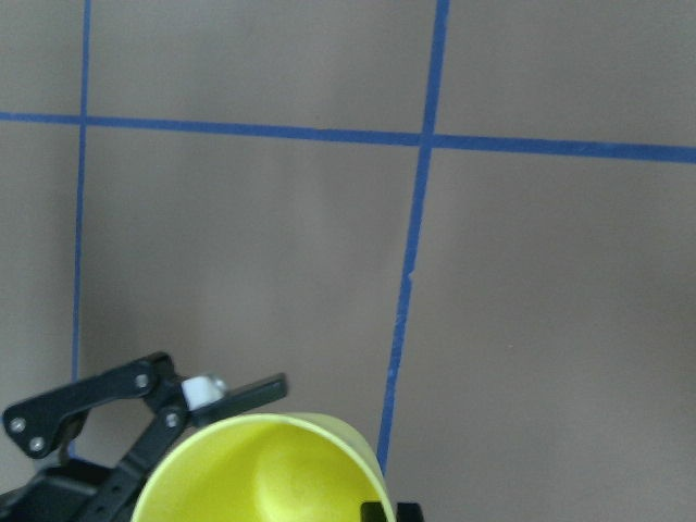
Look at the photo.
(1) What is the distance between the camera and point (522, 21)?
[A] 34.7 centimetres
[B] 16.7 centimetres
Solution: A
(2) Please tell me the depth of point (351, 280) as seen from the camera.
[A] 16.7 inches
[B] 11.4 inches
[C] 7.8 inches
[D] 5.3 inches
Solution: A
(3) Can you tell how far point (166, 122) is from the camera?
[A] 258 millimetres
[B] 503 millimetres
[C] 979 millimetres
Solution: B
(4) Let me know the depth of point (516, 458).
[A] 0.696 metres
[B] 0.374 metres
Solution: B
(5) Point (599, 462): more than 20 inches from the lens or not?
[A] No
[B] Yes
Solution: A
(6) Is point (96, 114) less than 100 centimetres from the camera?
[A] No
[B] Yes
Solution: B
